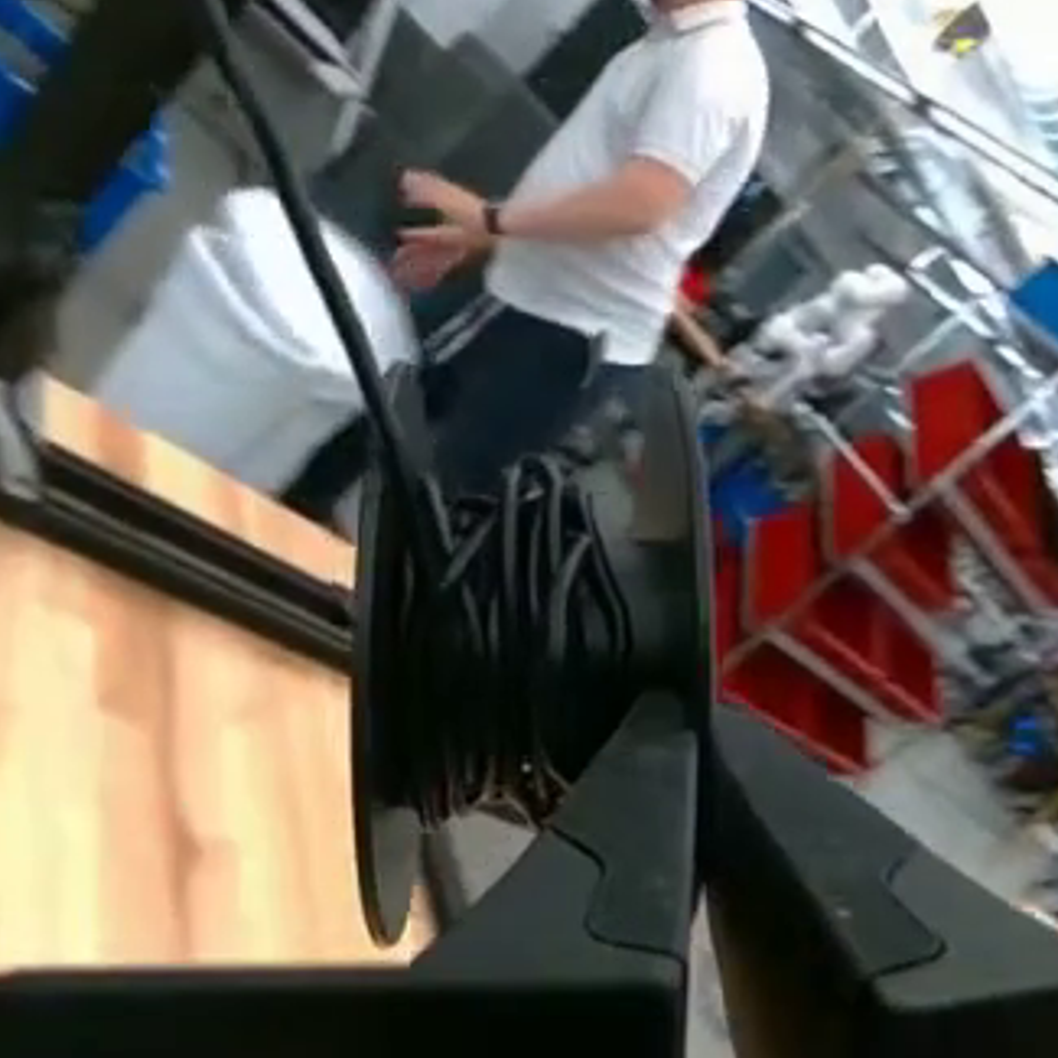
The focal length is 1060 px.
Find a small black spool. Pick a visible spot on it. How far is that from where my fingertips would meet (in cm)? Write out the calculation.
Where the fingertips would meet: at (699, 745), depth ≈ 10.9 cm
Small black spool: at (574, 629), depth ≈ 11.9 cm
Forward = object depth - fingertip depth = 11.9 - 10.9 = 1.0 cm
Right of the fingertips ≈ -1.3 cm
Down from the fingertips ≈ -1.1 cm
Total distance = √(forward² + right² + down²) = √(1.0² + (-1.3)² + (-1.1)²) = 2.0 cm
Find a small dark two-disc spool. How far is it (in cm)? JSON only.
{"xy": [392, 760], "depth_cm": 12.0}
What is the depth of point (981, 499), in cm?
313.2
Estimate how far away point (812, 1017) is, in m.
0.068
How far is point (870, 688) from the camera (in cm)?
358.7
